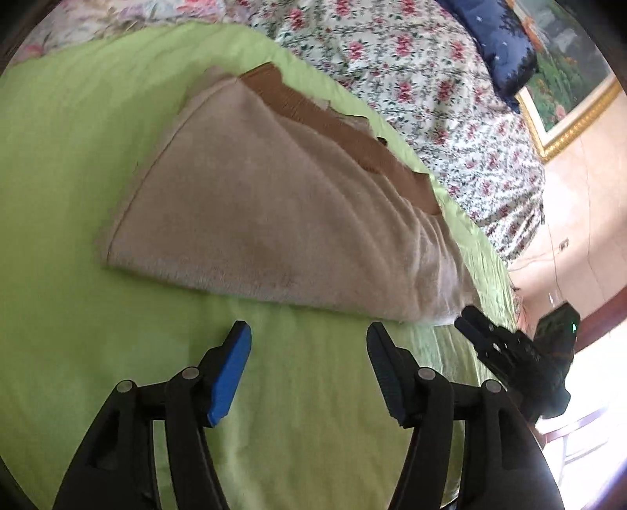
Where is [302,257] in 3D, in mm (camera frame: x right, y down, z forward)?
(-4, -4, 160)

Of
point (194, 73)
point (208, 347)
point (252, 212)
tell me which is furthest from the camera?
point (194, 73)

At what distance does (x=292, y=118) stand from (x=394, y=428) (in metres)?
0.321

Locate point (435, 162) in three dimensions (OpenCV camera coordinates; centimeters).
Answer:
(34.6, -27.7, 55.5)

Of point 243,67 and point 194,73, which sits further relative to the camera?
point 243,67

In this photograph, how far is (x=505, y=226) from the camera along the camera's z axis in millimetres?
696

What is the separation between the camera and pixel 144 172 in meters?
0.108

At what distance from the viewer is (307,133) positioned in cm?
22.4

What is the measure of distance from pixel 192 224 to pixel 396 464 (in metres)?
0.236

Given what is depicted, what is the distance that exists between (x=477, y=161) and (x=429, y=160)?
0.164 meters

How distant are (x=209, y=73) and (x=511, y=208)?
97.3cm

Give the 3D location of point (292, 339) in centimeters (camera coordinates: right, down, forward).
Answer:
(-1.0, 4.6, 14.4)

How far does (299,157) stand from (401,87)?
0.434 metres

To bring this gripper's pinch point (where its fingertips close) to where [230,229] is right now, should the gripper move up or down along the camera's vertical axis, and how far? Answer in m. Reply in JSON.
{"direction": "up", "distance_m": 0.055}

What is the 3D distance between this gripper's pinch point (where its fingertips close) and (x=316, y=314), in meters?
0.032

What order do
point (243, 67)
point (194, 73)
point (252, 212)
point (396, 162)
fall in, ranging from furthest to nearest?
point (396, 162) → point (243, 67) → point (194, 73) → point (252, 212)

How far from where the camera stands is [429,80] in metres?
0.379

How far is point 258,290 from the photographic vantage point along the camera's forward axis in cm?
13.7

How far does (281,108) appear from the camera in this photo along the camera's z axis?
0.760 feet

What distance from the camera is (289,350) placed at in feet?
0.457

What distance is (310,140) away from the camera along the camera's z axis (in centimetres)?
22.2

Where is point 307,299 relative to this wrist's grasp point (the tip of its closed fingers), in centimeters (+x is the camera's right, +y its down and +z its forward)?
(-0.1, -1.2, 2.5)

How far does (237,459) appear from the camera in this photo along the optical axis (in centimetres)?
8.9

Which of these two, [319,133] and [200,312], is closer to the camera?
[200,312]

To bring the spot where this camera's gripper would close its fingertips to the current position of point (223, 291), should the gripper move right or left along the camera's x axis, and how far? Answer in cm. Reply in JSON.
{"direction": "left", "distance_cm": 4.6}

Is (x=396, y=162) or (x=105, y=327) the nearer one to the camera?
(x=105, y=327)

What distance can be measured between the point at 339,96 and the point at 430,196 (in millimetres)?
262
